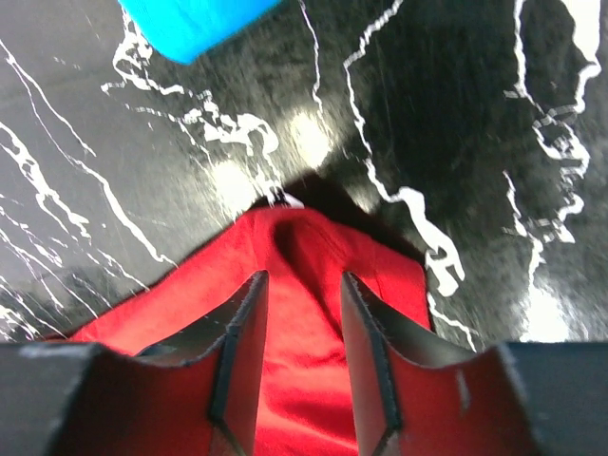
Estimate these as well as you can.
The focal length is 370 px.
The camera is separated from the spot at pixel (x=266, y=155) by 0.145 m.
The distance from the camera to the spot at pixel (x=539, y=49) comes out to 0.098 m.
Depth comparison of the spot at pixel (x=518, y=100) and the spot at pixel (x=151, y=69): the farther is the spot at pixel (x=151, y=69).
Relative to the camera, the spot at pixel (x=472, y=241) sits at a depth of 0.138 m.
